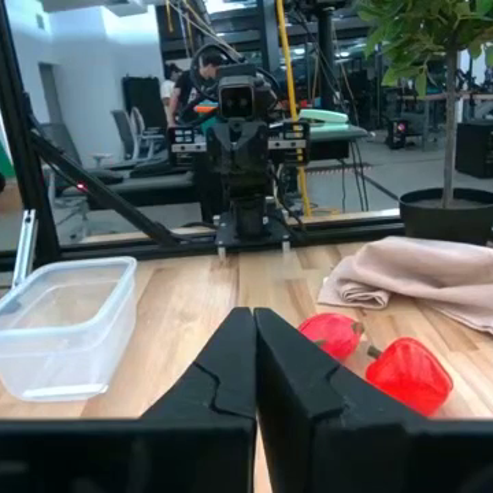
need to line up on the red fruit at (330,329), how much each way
Right: 9.4 centimeters and down: 15.6 centimeters

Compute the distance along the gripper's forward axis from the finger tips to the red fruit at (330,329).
Approx. 26.1 centimeters

